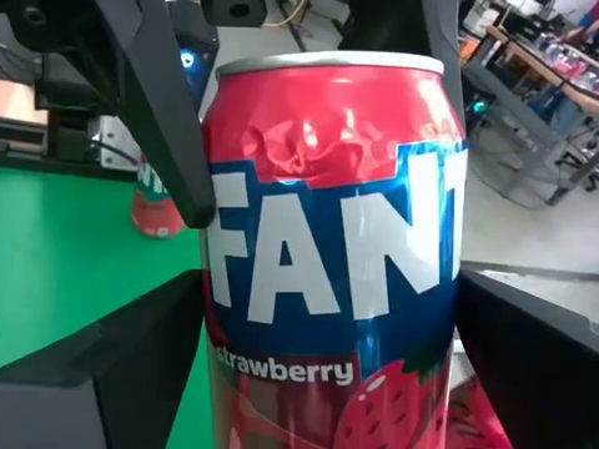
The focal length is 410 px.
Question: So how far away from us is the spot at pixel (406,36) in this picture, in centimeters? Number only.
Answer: 11.1

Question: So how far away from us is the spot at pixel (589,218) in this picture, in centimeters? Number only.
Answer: 333.4

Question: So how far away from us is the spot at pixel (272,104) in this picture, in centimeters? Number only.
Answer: 7.6

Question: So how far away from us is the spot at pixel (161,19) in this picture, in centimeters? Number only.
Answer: 7.8

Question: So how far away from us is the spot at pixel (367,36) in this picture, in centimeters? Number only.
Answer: 12.4

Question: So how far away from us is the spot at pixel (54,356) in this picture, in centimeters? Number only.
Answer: 6.2

